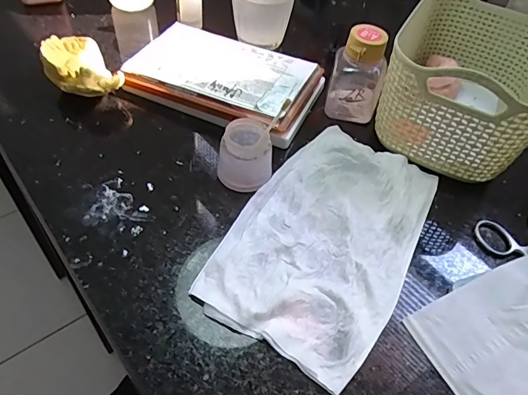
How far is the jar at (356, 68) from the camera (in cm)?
34.2
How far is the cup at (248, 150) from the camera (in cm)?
29.9
